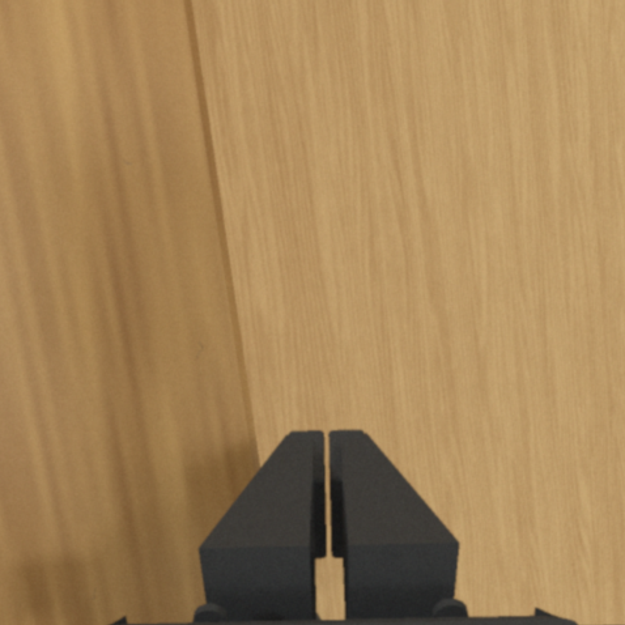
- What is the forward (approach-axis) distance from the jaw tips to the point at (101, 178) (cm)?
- Around 1.7 cm
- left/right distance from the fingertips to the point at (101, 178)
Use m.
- Left: 0.045 m
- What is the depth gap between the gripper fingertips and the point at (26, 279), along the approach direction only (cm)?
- Around 0.6 cm
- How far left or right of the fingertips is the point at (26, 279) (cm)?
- Left: 6.0 cm
